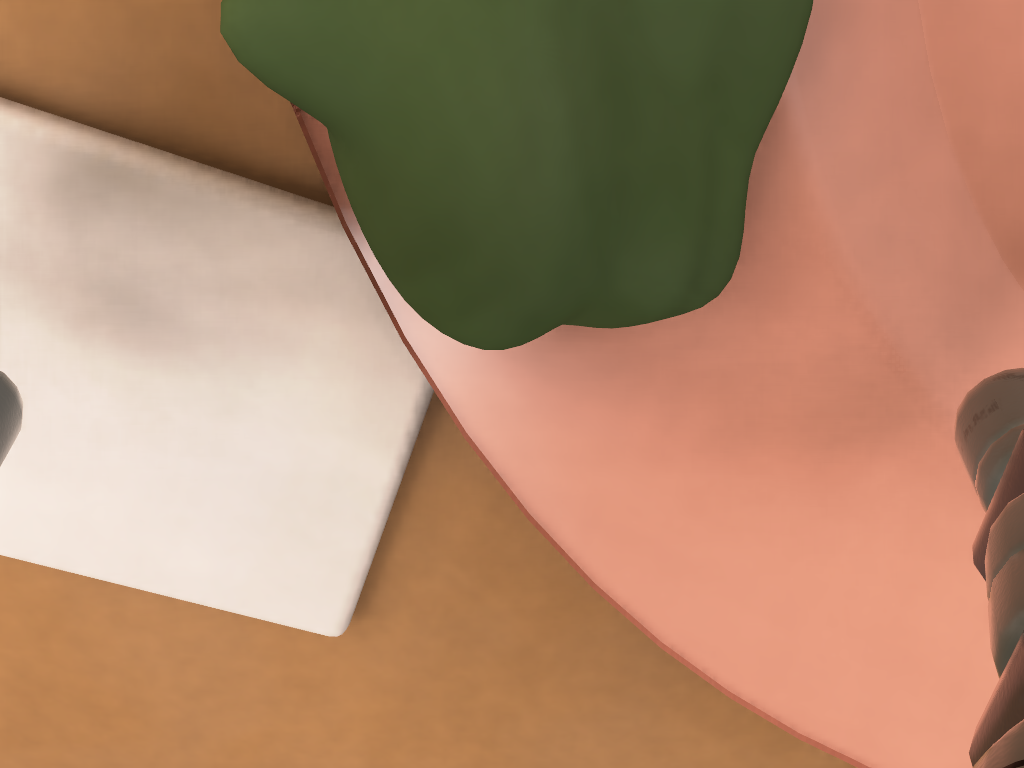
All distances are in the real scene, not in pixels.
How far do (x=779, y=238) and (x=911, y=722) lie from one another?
10.7cm

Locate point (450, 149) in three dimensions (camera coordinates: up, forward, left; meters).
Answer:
(0.025, 0.098, 0.007)

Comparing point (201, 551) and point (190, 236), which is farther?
point (201, 551)

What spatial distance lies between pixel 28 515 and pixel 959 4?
0.178 m

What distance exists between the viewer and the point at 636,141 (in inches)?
4.12

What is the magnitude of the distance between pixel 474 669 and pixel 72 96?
0.450 feet

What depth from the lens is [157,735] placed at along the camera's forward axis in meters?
0.213

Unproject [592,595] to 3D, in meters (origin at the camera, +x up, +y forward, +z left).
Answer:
(-0.044, 0.192, -0.017)

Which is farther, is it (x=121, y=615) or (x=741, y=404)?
(x=121, y=615)

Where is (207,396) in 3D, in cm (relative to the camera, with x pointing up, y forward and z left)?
(-0.2, 15.9, 5.3)

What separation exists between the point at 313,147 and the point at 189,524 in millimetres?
85

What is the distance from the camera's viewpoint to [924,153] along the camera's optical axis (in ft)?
0.450

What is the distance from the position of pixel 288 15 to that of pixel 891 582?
0.450 ft

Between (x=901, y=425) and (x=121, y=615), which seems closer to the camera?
(x=901, y=425)

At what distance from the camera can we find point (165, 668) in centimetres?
20.2

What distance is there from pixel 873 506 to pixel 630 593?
0.145 ft

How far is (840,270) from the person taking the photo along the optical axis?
137 mm

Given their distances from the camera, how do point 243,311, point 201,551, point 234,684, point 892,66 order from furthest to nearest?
point 234,684 > point 201,551 > point 243,311 > point 892,66

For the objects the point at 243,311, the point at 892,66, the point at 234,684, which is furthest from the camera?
the point at 234,684

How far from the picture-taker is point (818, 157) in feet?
0.425

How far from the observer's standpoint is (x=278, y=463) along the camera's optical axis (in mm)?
166

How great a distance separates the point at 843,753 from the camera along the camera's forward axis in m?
0.184

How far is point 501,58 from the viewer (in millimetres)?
94
